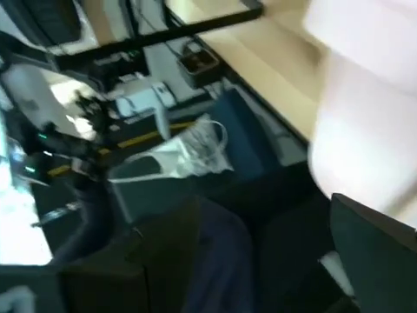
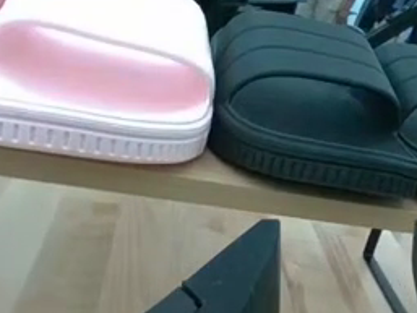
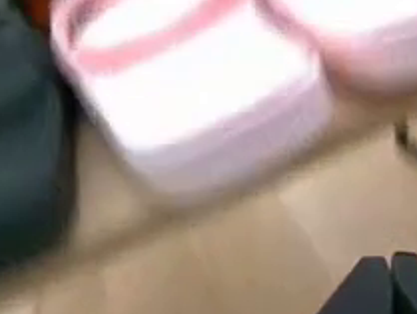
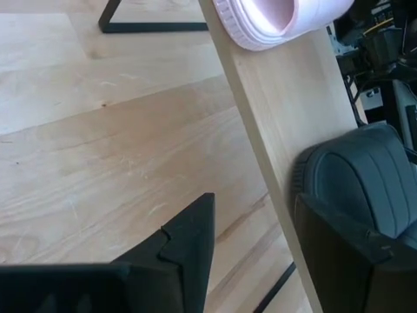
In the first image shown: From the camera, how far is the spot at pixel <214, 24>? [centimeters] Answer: ~23.7 centimeters.
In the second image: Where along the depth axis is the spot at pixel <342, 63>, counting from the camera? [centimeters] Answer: ~26.3 centimeters.
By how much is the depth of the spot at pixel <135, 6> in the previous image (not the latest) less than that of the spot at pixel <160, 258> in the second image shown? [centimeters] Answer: 7.0 centimeters.
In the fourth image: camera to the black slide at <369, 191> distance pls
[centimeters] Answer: ~20.4 centimeters.
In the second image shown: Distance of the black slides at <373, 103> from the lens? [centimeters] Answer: ~24.8 centimeters.
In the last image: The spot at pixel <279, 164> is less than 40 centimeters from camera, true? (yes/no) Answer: Yes.
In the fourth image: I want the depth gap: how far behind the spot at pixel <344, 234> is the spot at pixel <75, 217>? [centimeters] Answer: ~18.1 centimeters.
